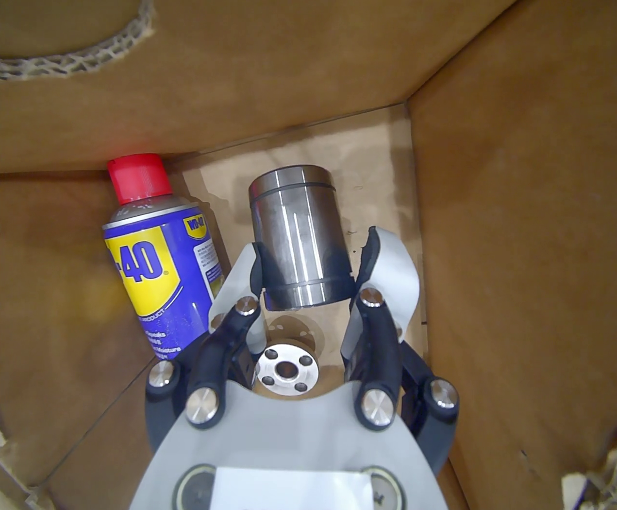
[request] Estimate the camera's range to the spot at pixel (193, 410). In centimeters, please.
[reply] 5.5 centimeters
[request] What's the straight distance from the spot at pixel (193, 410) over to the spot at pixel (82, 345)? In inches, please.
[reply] 5.1 inches
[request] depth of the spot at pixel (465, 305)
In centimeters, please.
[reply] 13.5 centimeters
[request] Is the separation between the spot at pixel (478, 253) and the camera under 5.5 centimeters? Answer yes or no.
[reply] no
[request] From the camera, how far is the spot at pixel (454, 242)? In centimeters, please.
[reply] 13.4 centimeters
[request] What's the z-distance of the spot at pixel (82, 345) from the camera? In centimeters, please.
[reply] 12.6 centimeters
